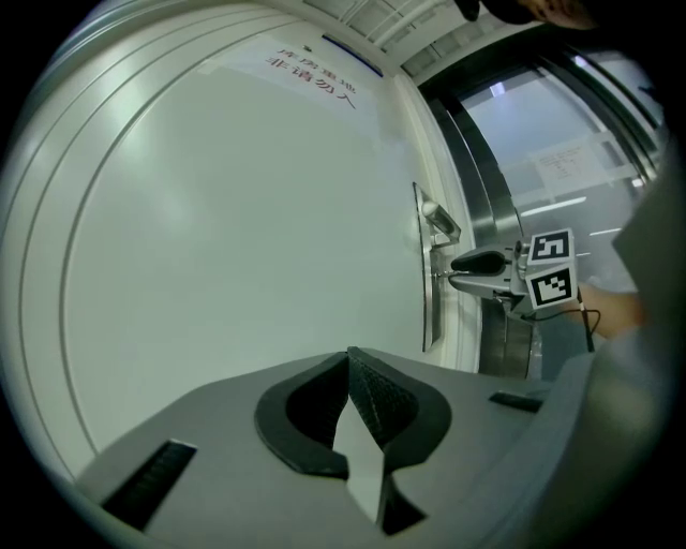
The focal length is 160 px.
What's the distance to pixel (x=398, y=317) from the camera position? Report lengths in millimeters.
218 mm
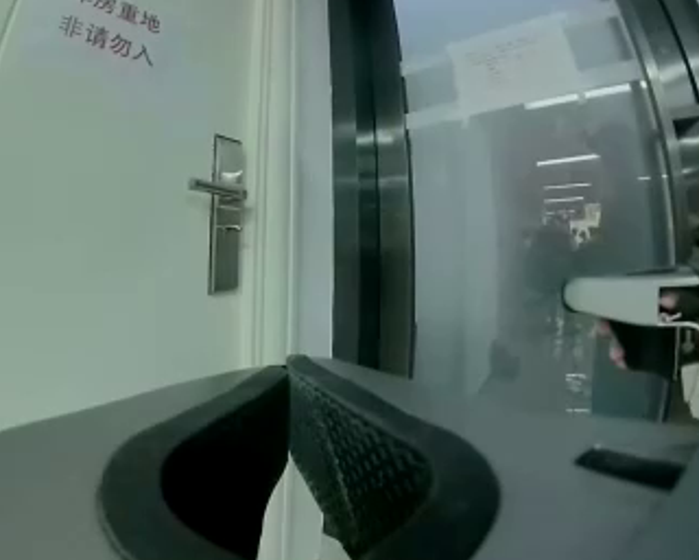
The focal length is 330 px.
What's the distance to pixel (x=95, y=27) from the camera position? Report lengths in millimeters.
348 mm
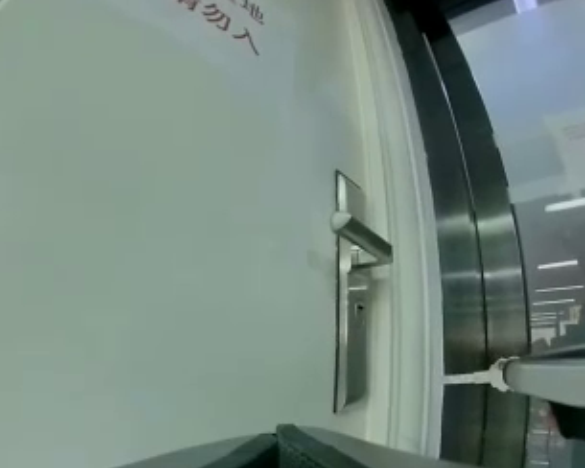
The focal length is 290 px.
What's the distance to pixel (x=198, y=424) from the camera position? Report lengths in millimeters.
189 mm
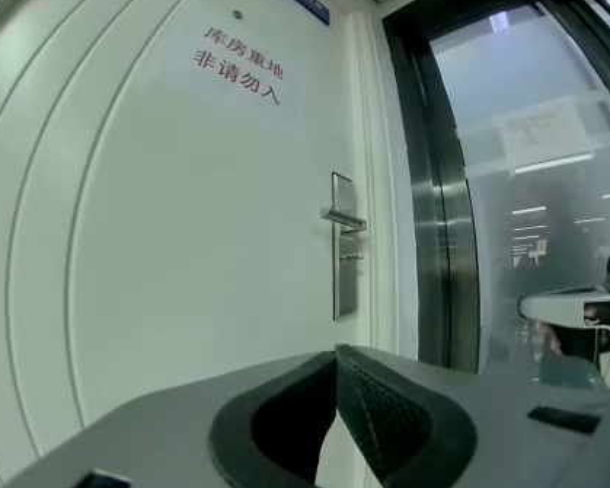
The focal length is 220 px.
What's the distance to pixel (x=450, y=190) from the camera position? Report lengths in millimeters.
757 mm
